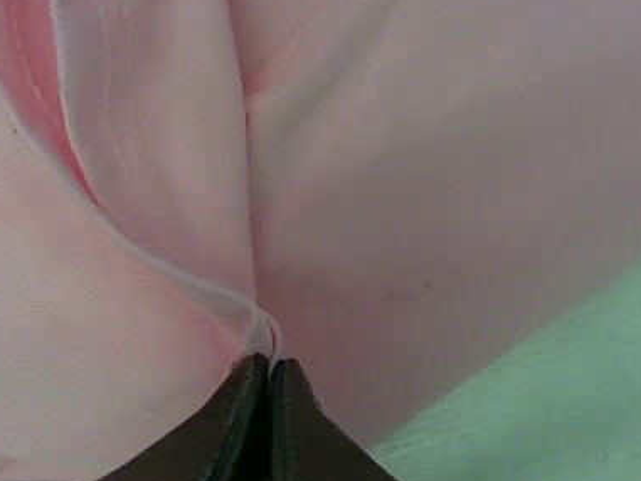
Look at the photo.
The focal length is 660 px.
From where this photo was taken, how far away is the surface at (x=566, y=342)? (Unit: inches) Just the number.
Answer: 7.1
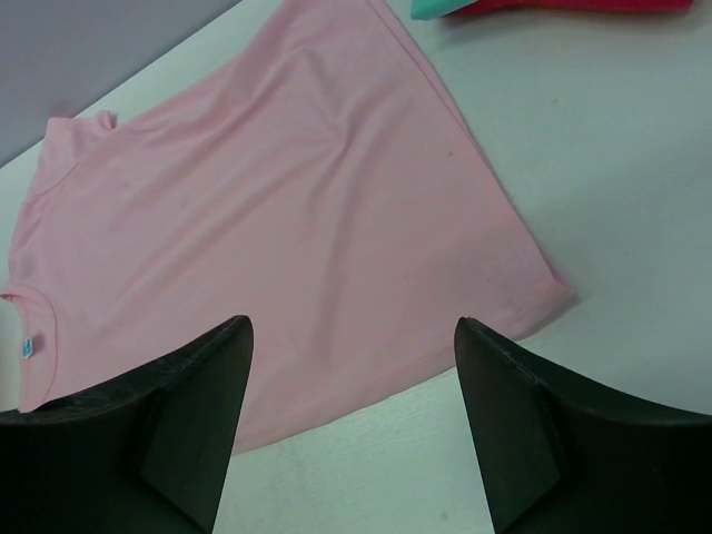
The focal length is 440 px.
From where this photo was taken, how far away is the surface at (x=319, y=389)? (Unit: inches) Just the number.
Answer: 14.0
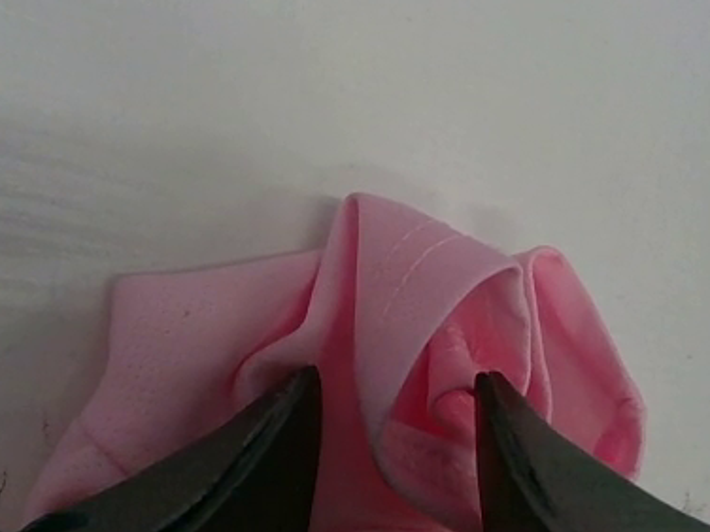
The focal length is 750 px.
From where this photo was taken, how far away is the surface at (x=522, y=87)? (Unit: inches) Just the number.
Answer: 7.8
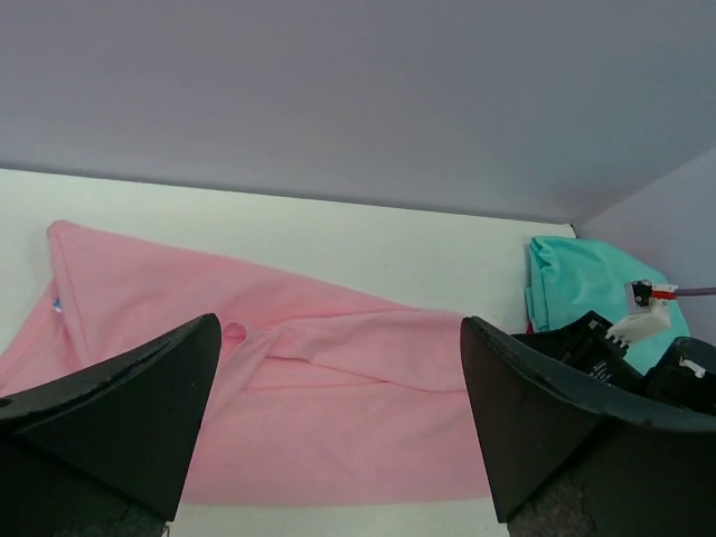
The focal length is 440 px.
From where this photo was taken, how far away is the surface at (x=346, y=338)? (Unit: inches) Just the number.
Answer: 19.5
